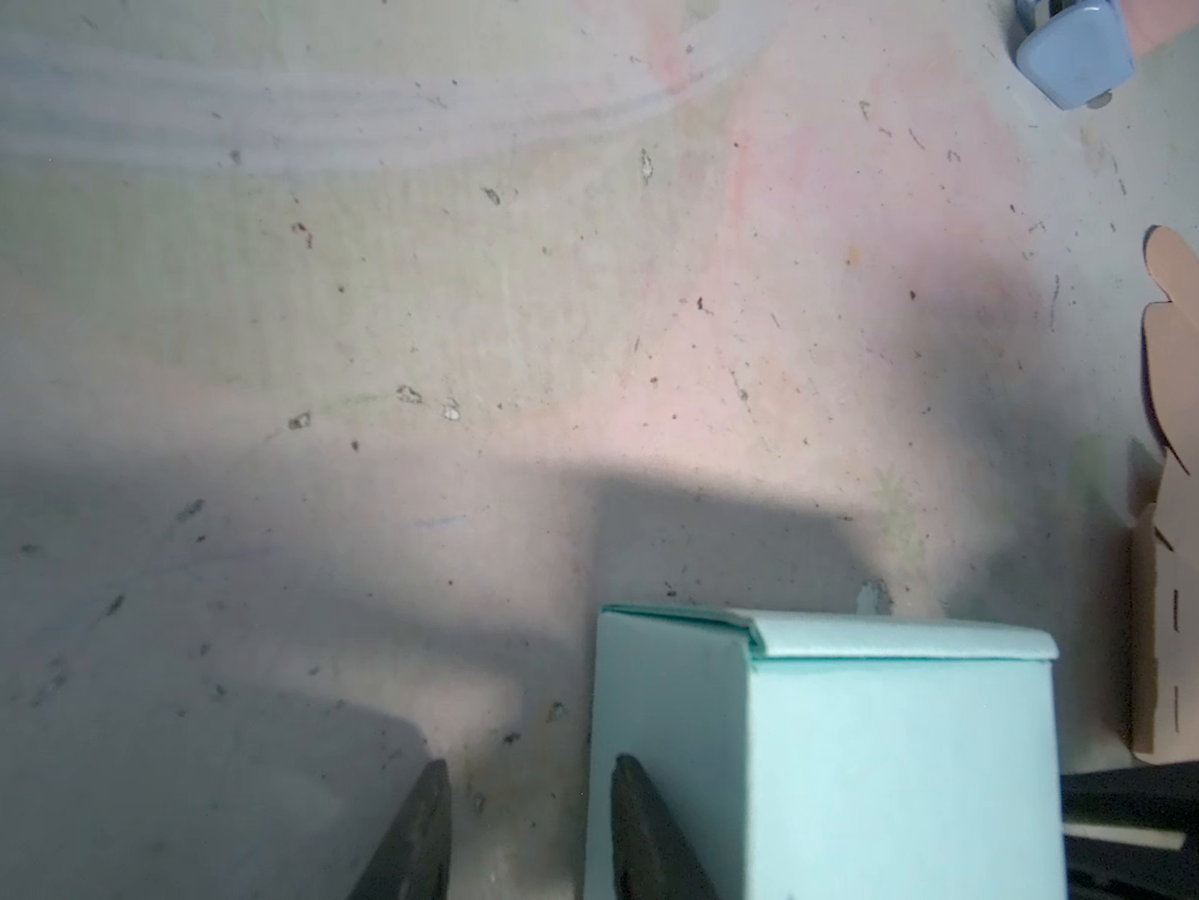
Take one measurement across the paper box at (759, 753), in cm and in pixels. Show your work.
Physical size ≈ 10.9 cm
Endpoints: (590, 753), (1056, 753)
Size in the image = 1056 − 590 = 466 px
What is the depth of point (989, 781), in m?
0.104
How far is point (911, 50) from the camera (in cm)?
19.6
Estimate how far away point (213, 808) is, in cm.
8.3
